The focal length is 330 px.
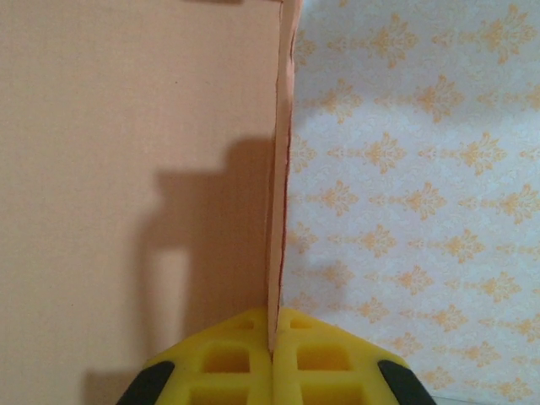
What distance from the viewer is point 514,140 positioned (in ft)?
1.374

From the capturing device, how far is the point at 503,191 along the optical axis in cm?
44.8

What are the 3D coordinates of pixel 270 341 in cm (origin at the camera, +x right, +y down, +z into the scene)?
(-0.1, 3.1, 7.2)

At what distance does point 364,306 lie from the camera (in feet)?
1.898

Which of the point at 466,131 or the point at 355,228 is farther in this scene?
the point at 355,228

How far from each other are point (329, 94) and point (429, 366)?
52.3 cm

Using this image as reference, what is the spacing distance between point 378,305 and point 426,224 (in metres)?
0.174

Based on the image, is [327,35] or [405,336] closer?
[327,35]

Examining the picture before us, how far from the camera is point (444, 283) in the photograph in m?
0.526

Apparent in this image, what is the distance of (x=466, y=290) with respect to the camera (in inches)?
20.59

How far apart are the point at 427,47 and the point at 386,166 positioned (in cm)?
15.7

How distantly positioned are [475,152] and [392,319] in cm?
31.4

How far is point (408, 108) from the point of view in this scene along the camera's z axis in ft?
1.410

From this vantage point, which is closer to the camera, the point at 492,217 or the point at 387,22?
the point at 387,22

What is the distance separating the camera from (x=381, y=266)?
0.537 m

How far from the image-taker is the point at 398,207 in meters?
0.489

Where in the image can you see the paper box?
(127, 126)

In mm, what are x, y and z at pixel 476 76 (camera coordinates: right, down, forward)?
(248, -151, 399)
